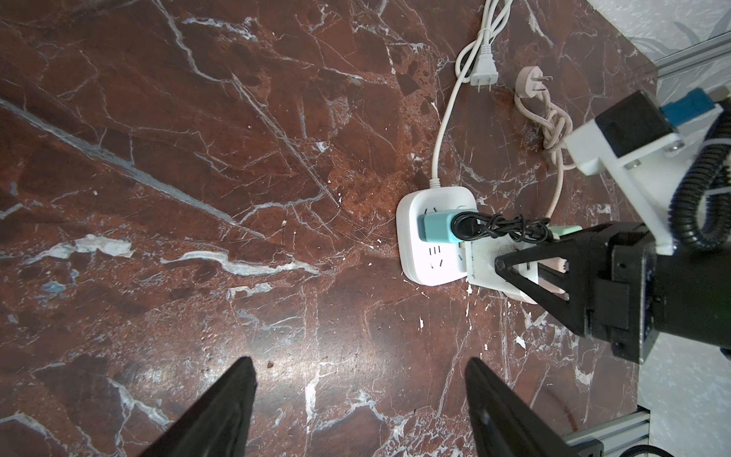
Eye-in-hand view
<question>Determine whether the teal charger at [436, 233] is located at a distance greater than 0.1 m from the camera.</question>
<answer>Yep</answer>
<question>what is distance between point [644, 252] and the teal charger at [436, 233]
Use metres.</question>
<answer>0.135</answer>
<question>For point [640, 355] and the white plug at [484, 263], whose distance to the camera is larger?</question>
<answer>white plug at [484, 263]</answer>
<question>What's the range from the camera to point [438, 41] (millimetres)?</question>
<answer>314</answer>
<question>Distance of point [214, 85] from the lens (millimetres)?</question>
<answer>216</answer>
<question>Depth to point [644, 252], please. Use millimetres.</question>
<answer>141</answer>
